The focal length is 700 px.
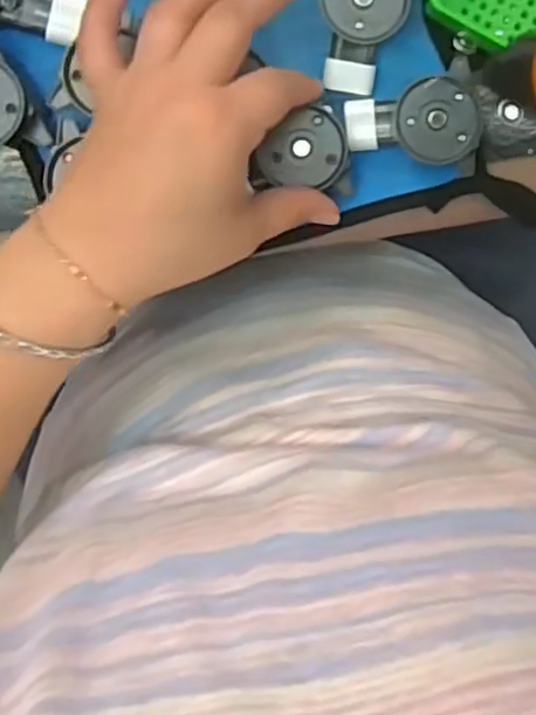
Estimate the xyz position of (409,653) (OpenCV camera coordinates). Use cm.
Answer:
(4.8, 9.3, 24.7)

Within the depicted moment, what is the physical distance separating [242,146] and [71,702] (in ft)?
0.615

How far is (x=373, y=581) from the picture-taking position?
0.263 metres

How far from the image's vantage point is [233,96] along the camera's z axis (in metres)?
0.263

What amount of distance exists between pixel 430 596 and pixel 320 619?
0.124 ft

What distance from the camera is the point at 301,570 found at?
0.880 feet

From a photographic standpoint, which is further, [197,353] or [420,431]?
[197,353]

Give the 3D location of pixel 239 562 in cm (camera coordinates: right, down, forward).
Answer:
(-0.7, 6.9, 27.5)

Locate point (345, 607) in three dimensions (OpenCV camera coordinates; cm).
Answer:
(2.9, 8.1, 25.9)

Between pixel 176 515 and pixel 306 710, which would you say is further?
pixel 176 515

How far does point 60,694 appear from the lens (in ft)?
0.826

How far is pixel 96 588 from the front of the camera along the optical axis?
11.22 inches

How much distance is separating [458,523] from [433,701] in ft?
0.194

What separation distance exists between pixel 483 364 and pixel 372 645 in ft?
0.561

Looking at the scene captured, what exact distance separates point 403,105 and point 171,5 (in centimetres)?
11.5

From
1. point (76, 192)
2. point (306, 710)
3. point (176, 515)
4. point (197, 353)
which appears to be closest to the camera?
point (306, 710)

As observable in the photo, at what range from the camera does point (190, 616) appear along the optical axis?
0.866ft

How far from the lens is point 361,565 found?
26.7 centimetres

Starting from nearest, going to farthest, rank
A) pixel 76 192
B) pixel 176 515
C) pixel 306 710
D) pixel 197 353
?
pixel 306 710
pixel 76 192
pixel 176 515
pixel 197 353

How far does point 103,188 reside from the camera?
0.269 meters

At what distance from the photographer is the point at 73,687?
0.830 ft

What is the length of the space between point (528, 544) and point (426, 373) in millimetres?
114

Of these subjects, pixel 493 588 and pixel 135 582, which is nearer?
pixel 493 588
